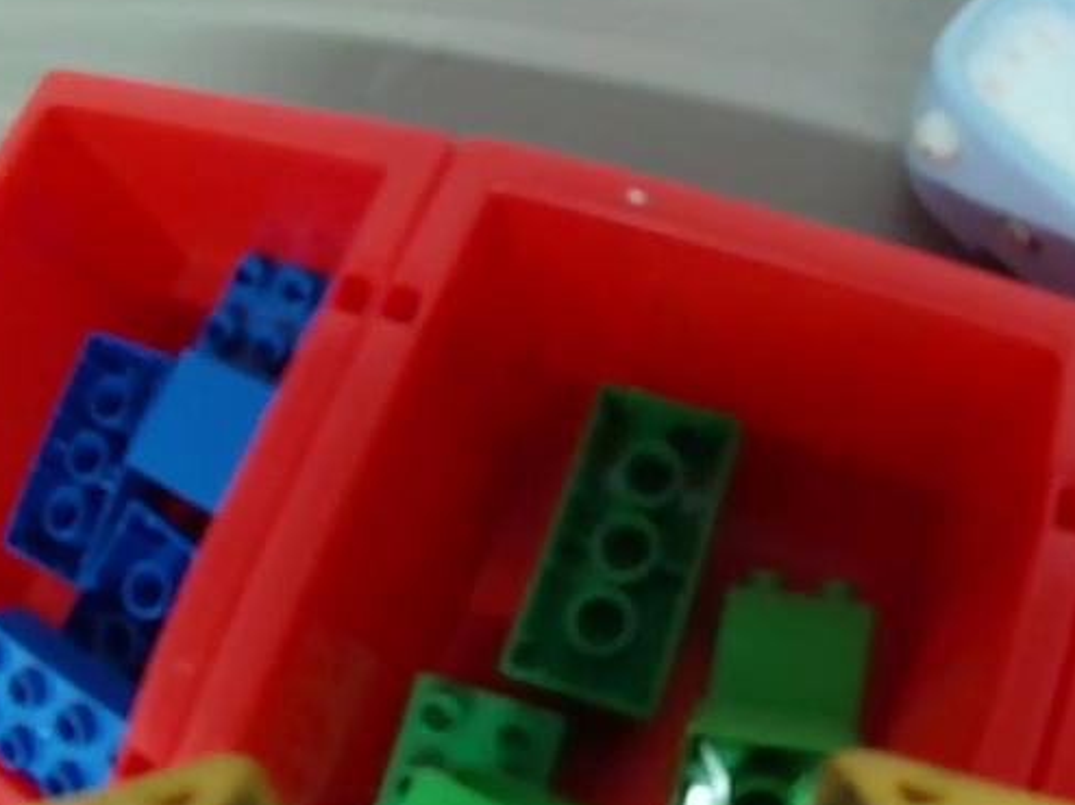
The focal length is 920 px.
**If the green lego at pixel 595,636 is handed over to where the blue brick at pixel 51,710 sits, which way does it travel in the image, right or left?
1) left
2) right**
1

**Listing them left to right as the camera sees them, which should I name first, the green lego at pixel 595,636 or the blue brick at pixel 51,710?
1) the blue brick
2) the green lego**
1

